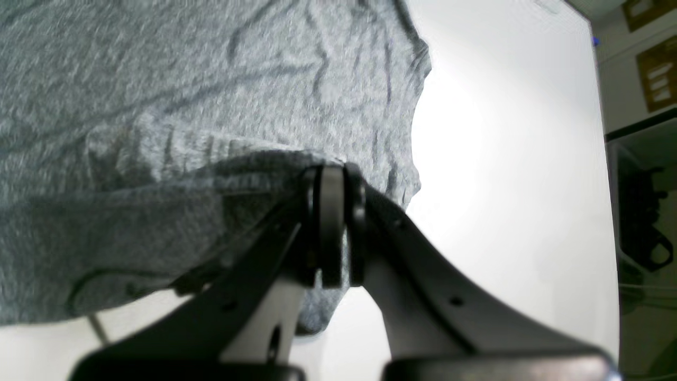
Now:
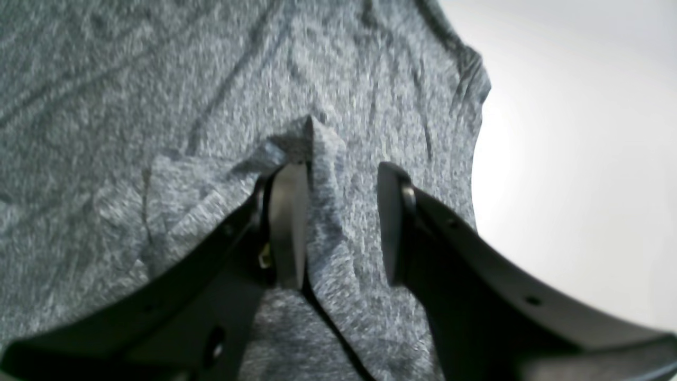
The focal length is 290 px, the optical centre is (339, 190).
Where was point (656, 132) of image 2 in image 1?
[522, 127]
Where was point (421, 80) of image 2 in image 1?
[390, 51]
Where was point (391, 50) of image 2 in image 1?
[374, 26]
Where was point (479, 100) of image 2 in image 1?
[423, 75]
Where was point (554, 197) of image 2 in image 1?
[458, 146]
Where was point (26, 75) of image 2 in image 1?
out of view
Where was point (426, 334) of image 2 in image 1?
hidden
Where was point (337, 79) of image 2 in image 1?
[336, 32]
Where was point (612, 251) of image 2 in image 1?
[487, 187]
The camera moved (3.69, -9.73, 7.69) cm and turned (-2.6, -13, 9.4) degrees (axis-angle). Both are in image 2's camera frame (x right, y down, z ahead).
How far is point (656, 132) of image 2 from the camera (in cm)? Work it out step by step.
Match in image 1: (522, 127)
Lens distortion: small
Corrected for the turn = (522, 127) rotated by (2.6, 13, -9.4) degrees = (617, 58)
Parallax in y = 58 - 132 = -74 px
Pixels from centre = 58 - 190 = -132 px
Depth = (focal length × move down - pixels from centre × move ahead) / parallax = (290 × (-9.73) - (-132) × 7.69) / (-74) = (-2821.7 - (-1015.08)) / (-74) = -1806.62 / (-74) = 24.4 cm
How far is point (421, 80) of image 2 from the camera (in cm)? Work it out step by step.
Match in image 1: (390, 51)
Lens distortion: small
Corrected for the turn = (390, 51) rotated by (2.6, 13, -9.4) degrees = (436, 13)
Parallax in y = 13 - 80 = -67 px
Pixels from centre = 13 - 190 = -177 px
Depth = (focal length × move down - pixels from centre × move ahead) / parallax = (290 × (-9.73) - (-177) × 7.69) / (-67) = (-2821.7 - (-1361.13)) / (-67) = -1460.57 / (-67) = 21.8 cm
